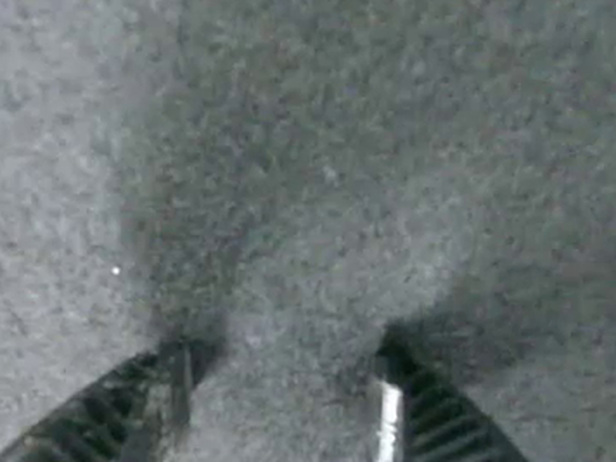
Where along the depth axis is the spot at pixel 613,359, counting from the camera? 160 mm.
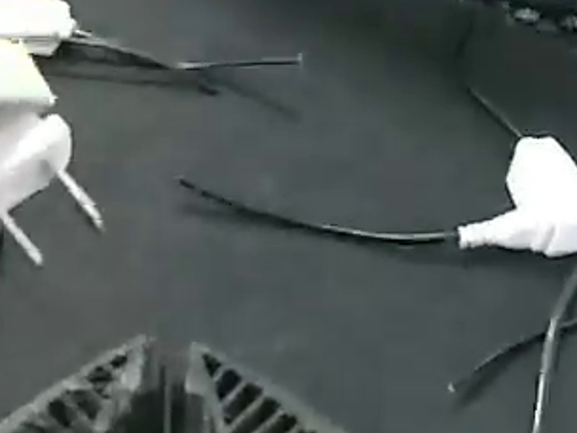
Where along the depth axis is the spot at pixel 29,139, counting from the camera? 148 mm.
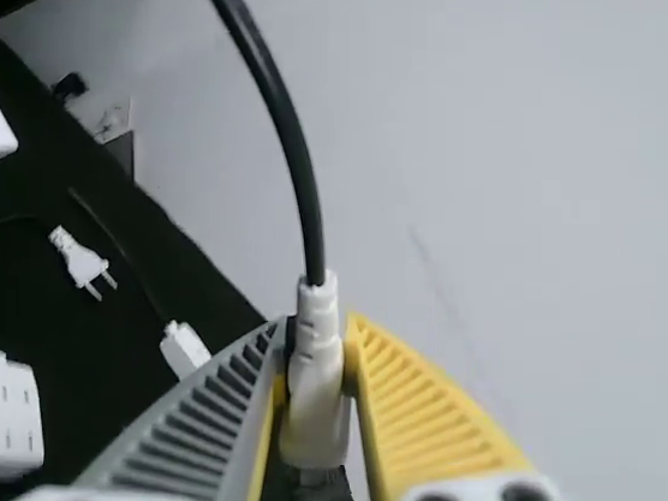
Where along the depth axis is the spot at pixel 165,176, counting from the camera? 1296 mm.
